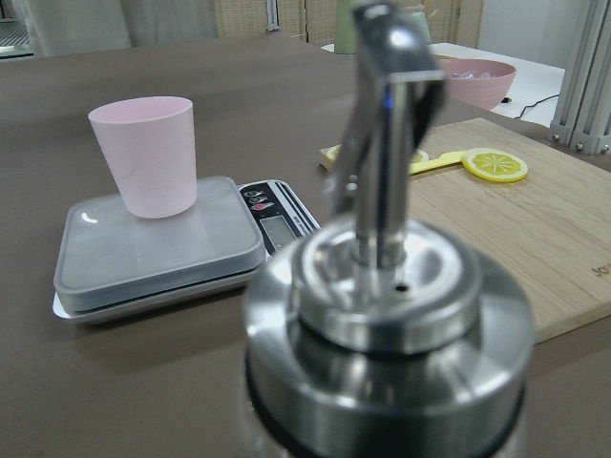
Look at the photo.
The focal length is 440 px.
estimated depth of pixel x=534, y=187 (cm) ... 42.1
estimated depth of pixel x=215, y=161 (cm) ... 55.8
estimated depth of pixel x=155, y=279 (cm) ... 29.9
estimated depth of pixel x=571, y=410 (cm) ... 23.8
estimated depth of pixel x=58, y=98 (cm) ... 86.2
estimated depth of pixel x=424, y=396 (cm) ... 11.2
